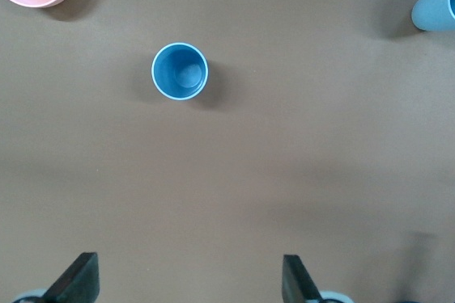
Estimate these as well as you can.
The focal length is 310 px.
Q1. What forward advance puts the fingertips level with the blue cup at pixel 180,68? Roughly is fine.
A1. 39 centimeters

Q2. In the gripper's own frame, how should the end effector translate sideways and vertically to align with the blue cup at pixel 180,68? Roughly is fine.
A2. left 4 centimeters, then up 15 centimeters

